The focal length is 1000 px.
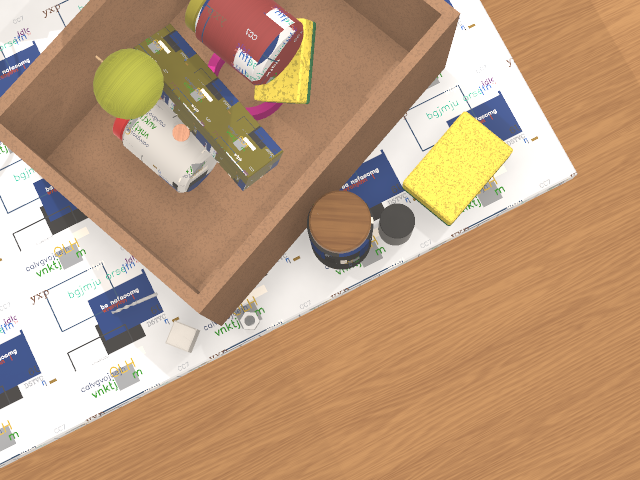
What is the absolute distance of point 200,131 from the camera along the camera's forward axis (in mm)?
1064

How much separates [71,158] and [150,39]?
19.3 cm

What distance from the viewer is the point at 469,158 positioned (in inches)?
44.50

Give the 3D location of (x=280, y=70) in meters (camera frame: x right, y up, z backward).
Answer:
(-0.043, 0.185, -1.089)

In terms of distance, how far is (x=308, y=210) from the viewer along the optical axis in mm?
1079

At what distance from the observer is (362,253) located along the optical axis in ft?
3.526

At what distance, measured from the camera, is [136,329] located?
1.140 meters

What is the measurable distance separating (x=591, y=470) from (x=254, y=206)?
100.5 centimetres

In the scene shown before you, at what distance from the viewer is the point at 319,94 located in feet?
3.851

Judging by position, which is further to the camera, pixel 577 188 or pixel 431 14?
pixel 577 188

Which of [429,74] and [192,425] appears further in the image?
[192,425]

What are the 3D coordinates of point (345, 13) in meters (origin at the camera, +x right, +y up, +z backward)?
(0.030, 0.270, -1.188)

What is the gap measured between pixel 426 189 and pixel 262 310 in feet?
0.761

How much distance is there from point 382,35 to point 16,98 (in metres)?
0.431

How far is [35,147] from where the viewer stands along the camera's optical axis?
3.693 feet

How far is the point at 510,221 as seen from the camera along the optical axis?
6.275ft

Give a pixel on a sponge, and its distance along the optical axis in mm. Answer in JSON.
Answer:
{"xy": [457, 168], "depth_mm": 1129}
